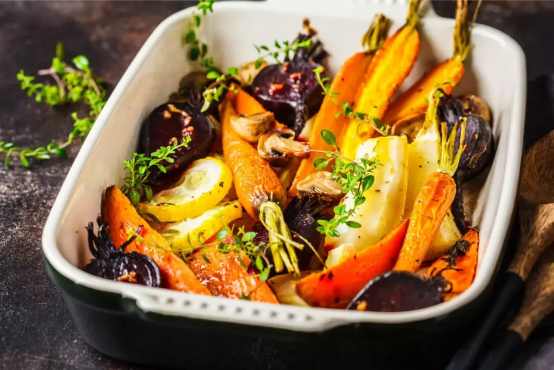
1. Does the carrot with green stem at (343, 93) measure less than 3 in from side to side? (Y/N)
Y
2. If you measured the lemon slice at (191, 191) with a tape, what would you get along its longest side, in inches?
2.3
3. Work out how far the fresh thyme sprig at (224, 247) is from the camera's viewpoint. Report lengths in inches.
20.8
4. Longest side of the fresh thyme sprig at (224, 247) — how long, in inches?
3.1
